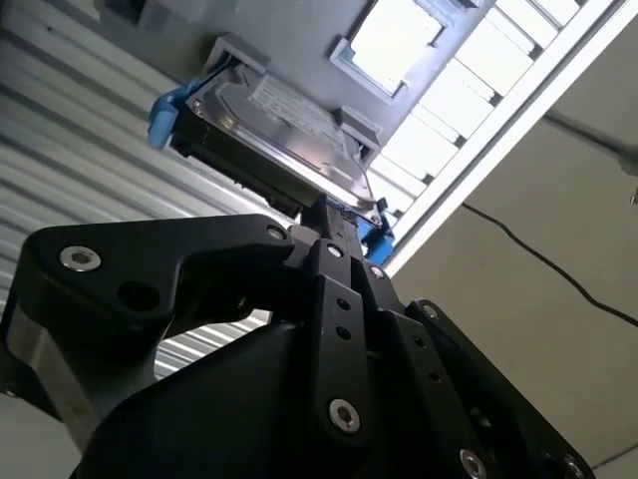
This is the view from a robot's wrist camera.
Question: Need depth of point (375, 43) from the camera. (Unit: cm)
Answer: 26 cm

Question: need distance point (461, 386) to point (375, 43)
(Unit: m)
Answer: 0.23 m

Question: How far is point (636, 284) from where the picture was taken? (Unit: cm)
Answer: 111 cm

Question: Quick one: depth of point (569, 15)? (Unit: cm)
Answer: 27 cm

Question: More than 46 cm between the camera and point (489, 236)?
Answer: Yep

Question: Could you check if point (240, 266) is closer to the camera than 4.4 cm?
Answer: Nope

